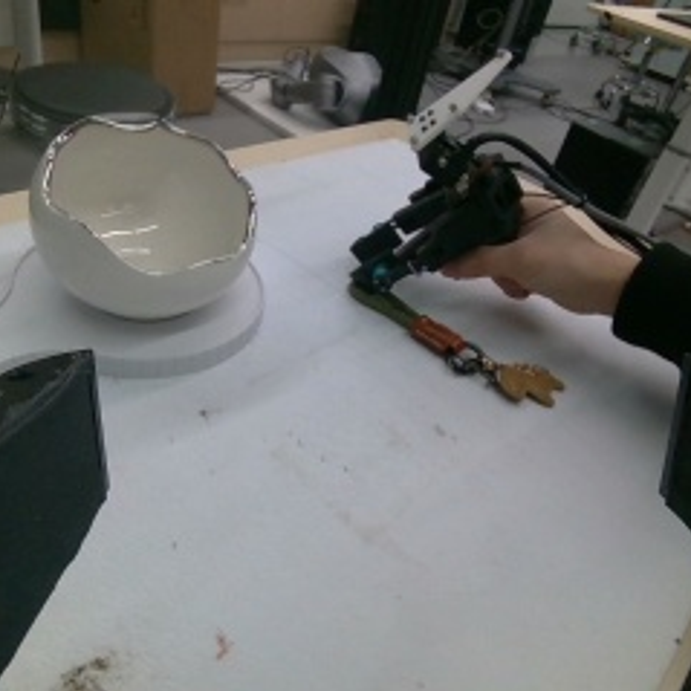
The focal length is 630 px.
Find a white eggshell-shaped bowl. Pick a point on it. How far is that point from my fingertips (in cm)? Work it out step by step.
Where the fingertips would meet: pixel (374, 388), depth ≈ 11.4 cm
White eggshell-shaped bowl: pixel (143, 203), depth ≈ 42.8 cm
Ahead = object depth − fingertip depth = 42.8 − 11.4 = 31.4 cm
Right of the fingertips ≈ -13.1 cm
Down from the fingertips ≈ -10.5 cm
Straight-line distance = √(ahead² + right² + down²) = √(31.4² + (-13.1)² + (-10.5)²) = 35.6 cm
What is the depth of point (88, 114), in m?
1.180
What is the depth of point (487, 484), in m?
0.368
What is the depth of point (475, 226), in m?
0.442
